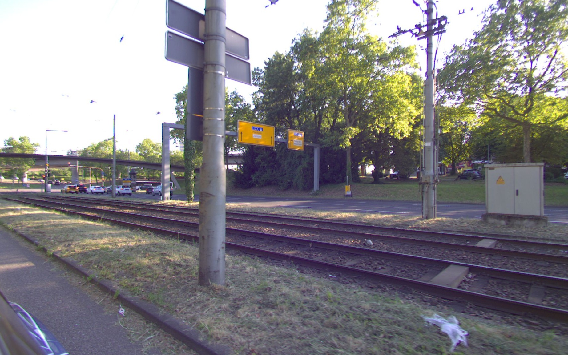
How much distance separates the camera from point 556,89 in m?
22.1

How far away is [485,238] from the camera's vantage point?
7872mm

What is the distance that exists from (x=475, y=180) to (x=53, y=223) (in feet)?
161

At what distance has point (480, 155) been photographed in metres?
57.7

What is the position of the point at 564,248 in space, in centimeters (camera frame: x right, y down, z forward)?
(617, 151, 684)

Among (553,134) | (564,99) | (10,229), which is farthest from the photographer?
(553,134)

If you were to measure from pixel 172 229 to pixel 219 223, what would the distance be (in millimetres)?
1718

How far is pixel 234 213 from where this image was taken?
1533cm

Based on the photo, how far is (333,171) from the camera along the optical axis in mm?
37926

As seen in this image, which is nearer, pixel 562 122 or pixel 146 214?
pixel 146 214

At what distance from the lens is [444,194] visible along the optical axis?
2762 cm

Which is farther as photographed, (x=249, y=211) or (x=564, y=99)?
(x=564, y=99)

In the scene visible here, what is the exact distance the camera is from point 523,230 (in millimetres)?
8266

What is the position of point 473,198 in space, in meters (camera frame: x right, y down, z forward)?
(15.52, 1.69, 25.26)

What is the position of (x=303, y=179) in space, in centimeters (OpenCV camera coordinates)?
(240, 17, 3817)

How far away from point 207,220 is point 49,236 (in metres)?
6.04

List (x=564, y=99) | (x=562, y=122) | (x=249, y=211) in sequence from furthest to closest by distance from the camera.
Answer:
(x=562, y=122)
(x=564, y=99)
(x=249, y=211)

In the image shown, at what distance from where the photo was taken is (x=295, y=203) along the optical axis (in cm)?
2451

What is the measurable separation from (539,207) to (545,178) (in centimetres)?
81

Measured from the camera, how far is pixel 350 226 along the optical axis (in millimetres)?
10389

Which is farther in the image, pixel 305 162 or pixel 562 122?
pixel 305 162

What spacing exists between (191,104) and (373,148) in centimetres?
3672

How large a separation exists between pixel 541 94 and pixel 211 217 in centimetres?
2581
